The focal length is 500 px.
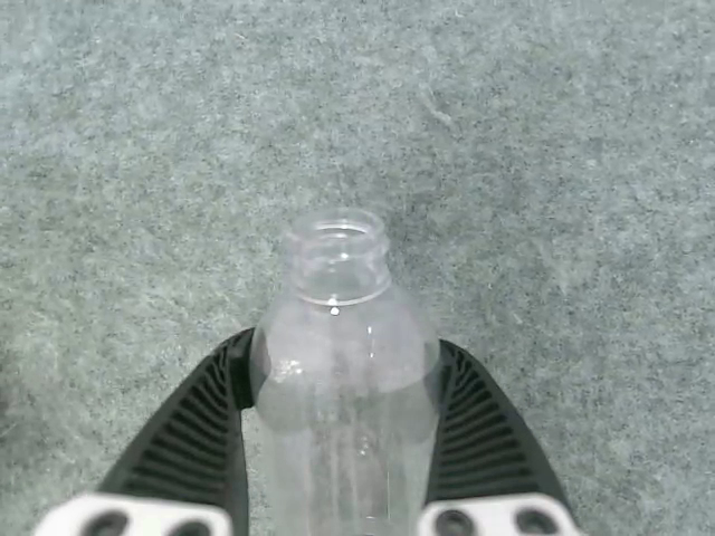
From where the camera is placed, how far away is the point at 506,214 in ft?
0.848

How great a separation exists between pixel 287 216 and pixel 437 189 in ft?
0.257

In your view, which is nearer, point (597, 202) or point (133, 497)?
point (133, 497)

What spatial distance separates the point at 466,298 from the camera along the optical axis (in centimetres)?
24.8

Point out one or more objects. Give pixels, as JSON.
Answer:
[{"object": "clear bottle", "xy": [336, 269]}]

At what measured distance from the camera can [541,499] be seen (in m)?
0.081

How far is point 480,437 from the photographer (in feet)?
0.321

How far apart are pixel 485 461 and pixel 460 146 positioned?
0.667 ft

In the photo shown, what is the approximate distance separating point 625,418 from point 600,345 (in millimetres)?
35

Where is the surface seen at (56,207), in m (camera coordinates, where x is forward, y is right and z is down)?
(0.256, -0.158, -0.031)

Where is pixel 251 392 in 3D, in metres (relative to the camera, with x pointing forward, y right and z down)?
(0.126, -0.029, 0.031)

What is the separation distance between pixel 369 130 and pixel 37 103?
0.588 ft

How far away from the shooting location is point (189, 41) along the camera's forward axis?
28.0 centimetres

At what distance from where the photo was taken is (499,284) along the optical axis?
0.250 m

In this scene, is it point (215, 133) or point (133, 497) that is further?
point (215, 133)

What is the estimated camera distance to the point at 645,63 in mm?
280

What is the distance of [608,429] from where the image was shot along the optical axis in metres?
0.236
